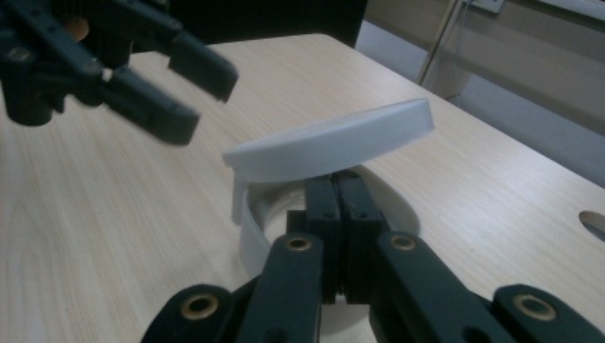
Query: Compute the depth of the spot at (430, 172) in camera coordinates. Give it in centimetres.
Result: 34.6 centimetres
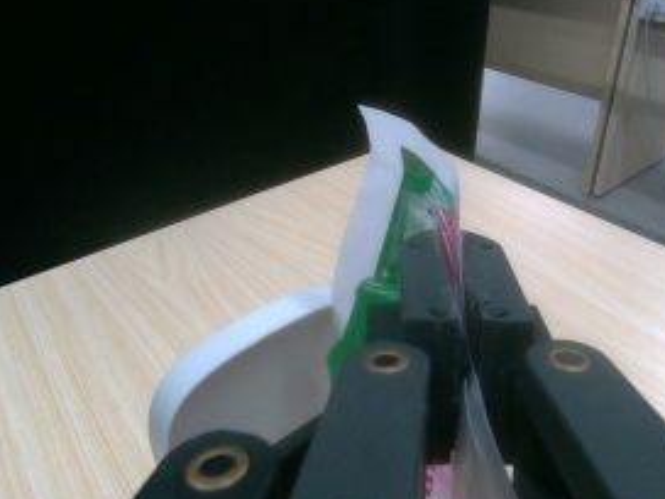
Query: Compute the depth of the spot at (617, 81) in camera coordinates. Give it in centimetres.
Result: 152.0 centimetres
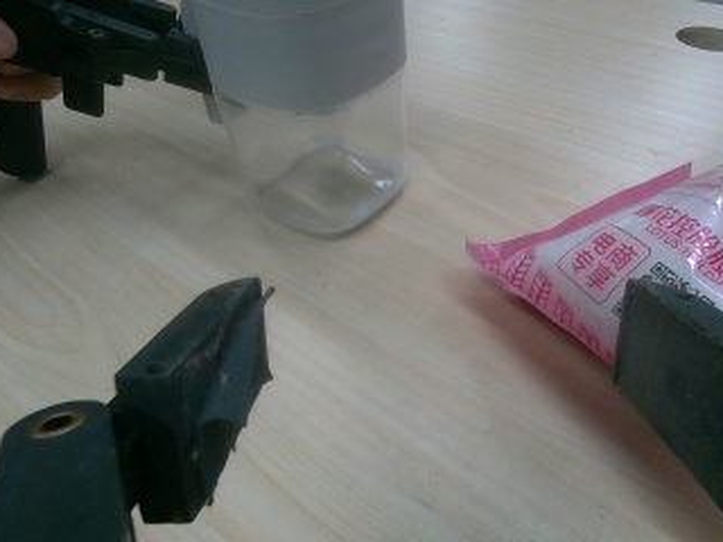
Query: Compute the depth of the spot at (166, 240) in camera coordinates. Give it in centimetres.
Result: 24.9 centimetres
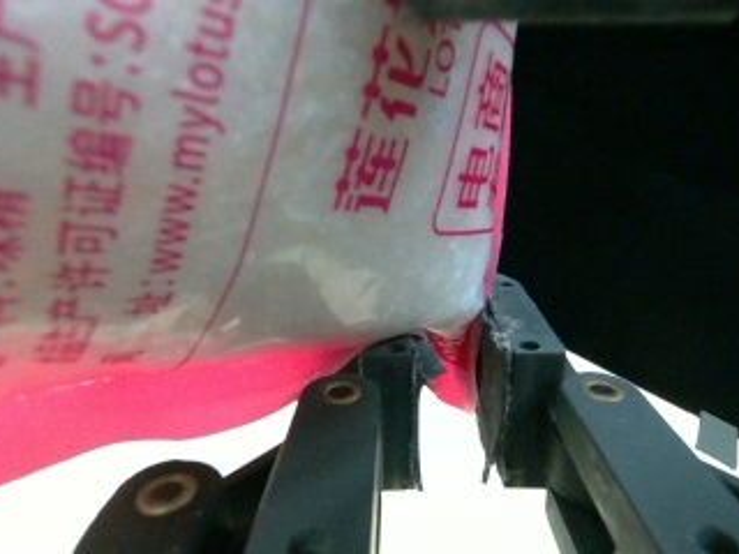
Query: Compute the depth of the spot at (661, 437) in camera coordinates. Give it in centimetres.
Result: 6.0 centimetres
